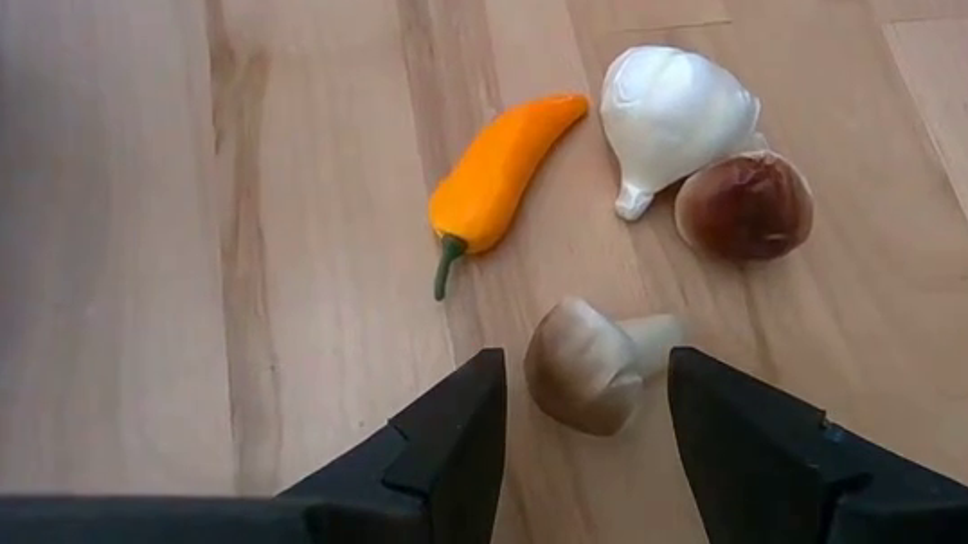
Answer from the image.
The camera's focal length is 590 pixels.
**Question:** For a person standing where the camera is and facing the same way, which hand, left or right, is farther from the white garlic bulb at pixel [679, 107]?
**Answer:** left

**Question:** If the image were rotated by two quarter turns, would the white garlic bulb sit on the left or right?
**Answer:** left

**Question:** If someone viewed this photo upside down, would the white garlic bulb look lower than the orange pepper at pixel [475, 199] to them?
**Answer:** yes

